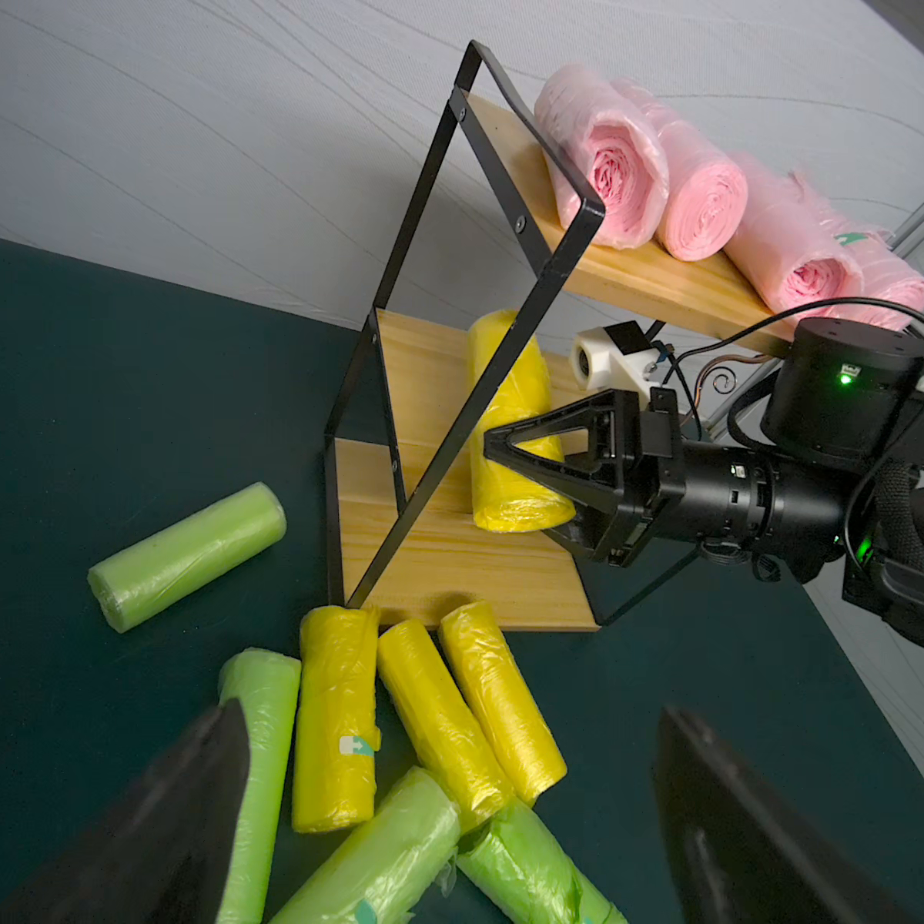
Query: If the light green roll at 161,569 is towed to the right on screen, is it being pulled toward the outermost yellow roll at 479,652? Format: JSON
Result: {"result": "yes"}
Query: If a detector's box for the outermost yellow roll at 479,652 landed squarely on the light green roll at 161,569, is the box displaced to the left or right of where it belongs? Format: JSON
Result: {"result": "left"}
